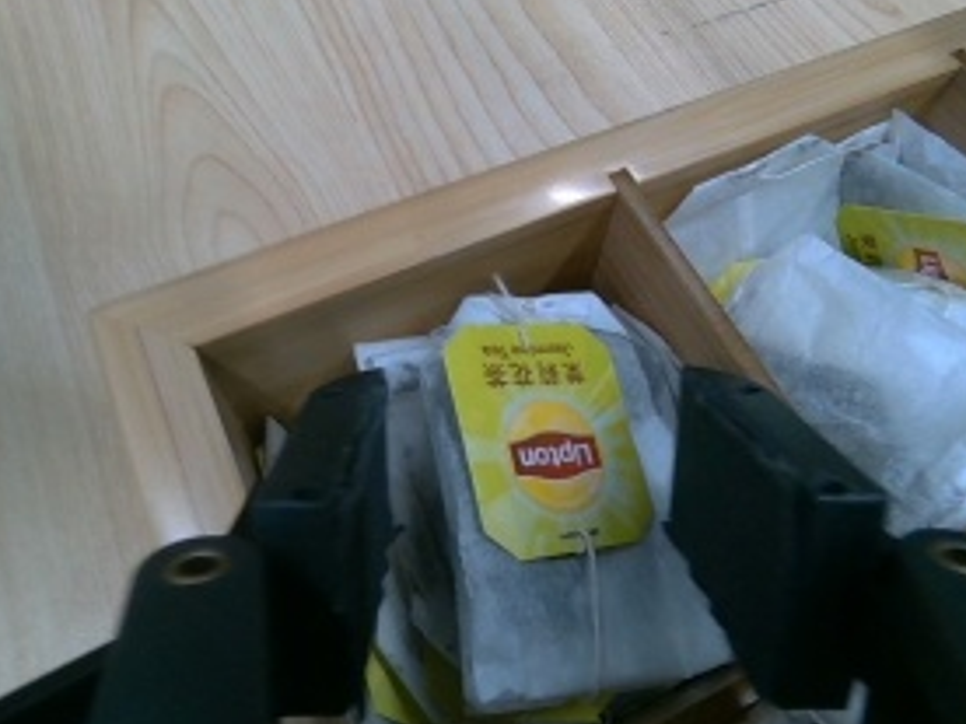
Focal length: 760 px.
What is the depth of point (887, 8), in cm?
24.9
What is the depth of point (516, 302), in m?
0.12
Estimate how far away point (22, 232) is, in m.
0.20
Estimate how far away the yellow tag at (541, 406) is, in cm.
10.9
